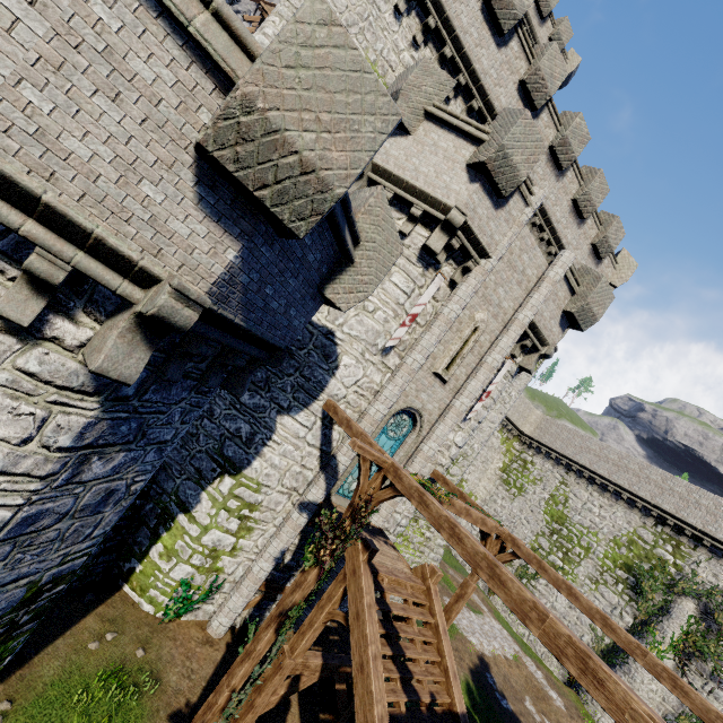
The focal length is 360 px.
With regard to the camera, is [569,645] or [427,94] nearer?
[569,645]

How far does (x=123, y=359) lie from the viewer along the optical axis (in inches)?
163

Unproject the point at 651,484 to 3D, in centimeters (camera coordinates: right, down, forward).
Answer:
(2148, 909, 2680)

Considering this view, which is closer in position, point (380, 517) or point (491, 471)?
point (380, 517)

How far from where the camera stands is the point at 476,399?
13.9 meters

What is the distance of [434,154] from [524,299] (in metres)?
6.13

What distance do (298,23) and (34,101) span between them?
96.2 inches

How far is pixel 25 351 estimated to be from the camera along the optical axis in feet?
13.2

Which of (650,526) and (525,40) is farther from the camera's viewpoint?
(650,526)

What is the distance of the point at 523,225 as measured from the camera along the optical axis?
456 inches

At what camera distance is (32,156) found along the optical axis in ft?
10.7

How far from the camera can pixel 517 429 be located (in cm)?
3509

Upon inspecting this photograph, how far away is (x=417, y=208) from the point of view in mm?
10695

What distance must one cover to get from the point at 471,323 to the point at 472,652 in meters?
18.5

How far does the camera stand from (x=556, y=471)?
105ft

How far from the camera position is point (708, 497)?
80.0ft

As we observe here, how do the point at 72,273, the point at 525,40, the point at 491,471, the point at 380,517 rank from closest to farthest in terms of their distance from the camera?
the point at 72,273
the point at 380,517
the point at 525,40
the point at 491,471

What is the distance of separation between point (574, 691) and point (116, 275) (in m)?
33.7

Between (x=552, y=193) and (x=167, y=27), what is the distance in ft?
58.0

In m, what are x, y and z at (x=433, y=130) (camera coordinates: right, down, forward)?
(2.17, -6.97, 10.91)

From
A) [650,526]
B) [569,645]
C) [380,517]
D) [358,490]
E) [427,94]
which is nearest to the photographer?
[569,645]

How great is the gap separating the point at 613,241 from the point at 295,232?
21106 millimetres

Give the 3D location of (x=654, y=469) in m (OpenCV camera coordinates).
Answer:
(22.00, 8.10, 27.12)
